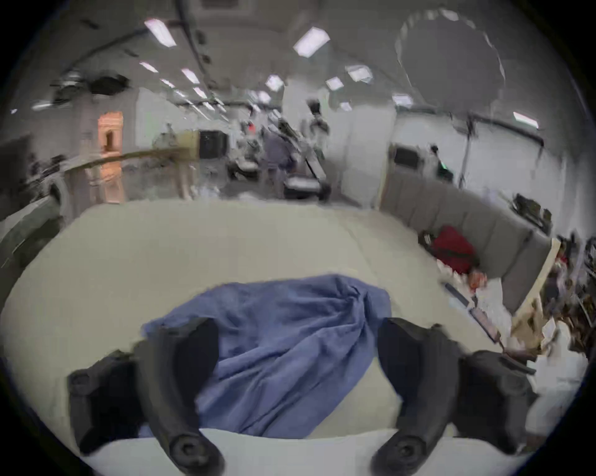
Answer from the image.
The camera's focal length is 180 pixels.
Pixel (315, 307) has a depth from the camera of 29.9 cm.
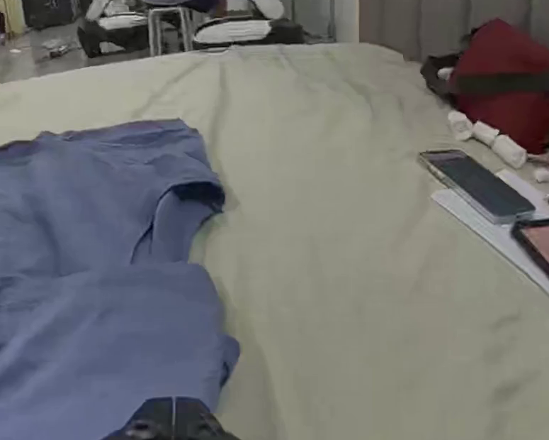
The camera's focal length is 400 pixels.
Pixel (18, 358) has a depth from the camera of 19.4 cm.
